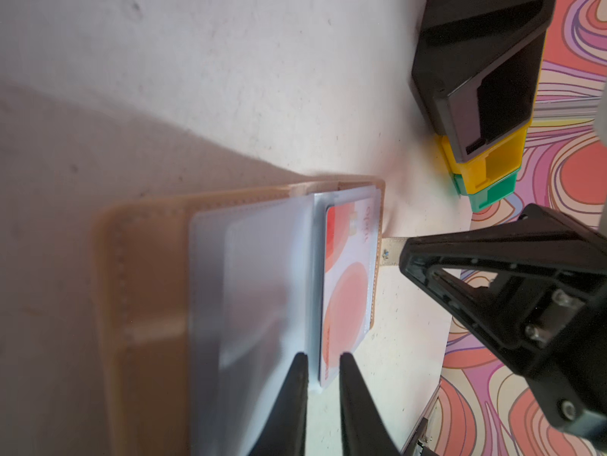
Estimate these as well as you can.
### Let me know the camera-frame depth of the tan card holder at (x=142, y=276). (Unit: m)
0.067m

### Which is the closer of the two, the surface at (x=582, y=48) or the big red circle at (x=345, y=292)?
the big red circle at (x=345, y=292)

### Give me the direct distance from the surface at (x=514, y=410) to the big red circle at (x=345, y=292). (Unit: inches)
29.8in

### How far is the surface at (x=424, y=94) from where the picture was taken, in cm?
18.9cm

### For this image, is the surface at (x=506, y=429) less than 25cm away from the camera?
no

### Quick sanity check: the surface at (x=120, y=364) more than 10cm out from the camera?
no

